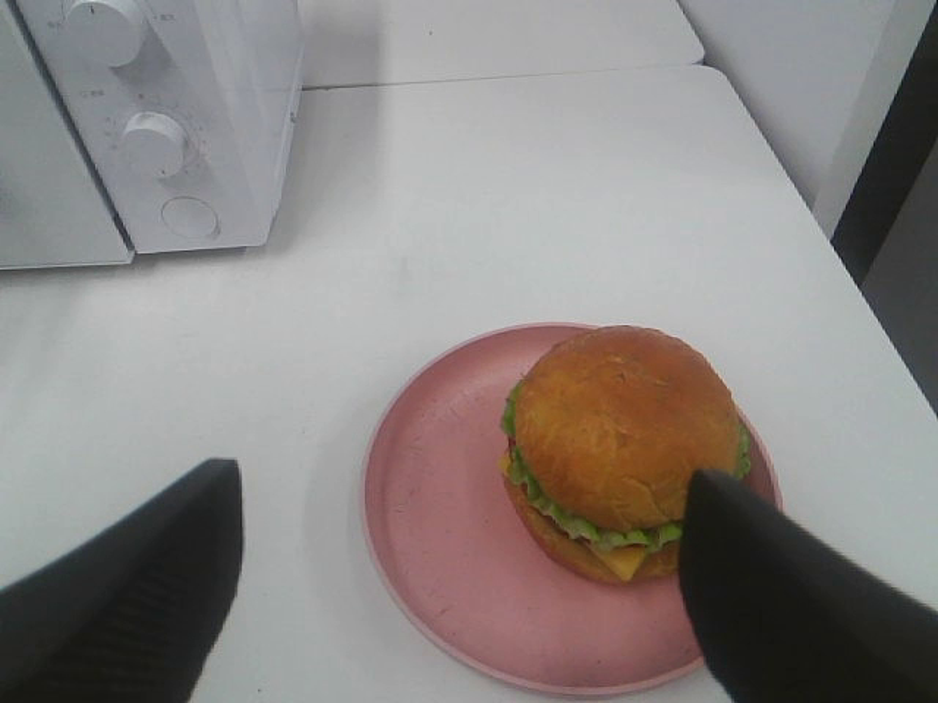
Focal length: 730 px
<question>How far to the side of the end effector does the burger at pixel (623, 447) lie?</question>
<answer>68 millimetres to the right or so.</answer>
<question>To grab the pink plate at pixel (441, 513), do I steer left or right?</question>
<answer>For the pink plate at pixel (441, 513), it's left.</answer>
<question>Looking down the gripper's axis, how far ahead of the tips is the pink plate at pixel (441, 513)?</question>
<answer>Close to 228 millimetres.</answer>
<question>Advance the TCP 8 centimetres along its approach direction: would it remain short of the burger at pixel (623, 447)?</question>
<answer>Yes.</answer>
